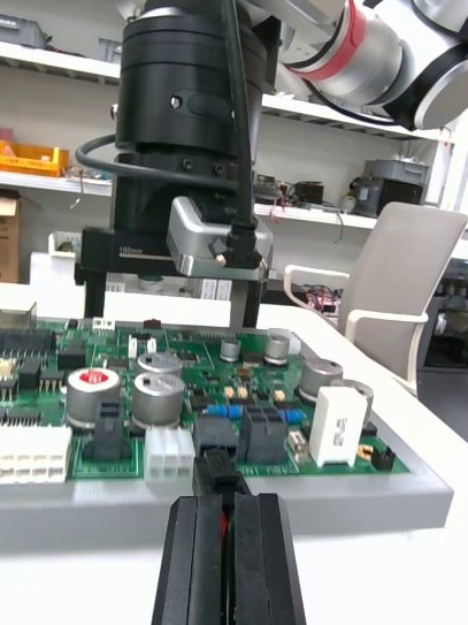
**Question:** Checking: how far is the point at (123,502) from my camera right now? [centimetres] A rough figure will do.
**Answer:** Approx. 13 cm

**Question:** Checking: how far is the point at (128,90) from my camera right now? [centimetres] A rough figure will do.
**Answer:** Approx. 26 cm

**Question:** Checking: how far is the point at (62,205) from my camera right now? [centimetres] A rough figure will do.
**Answer:** Approx. 252 cm

